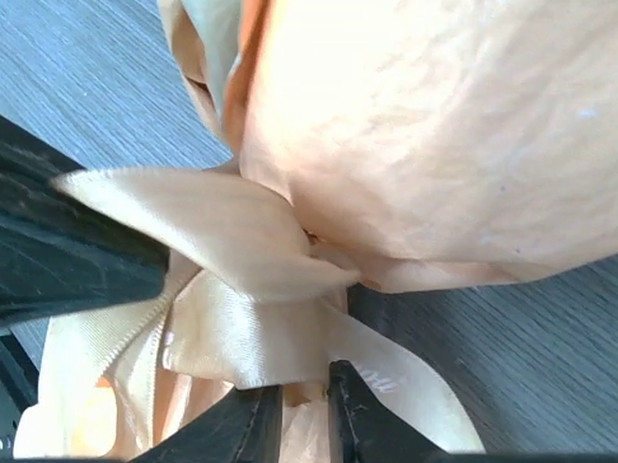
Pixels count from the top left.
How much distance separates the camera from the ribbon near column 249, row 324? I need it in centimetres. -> 11.3 centimeters
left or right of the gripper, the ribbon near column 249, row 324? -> left
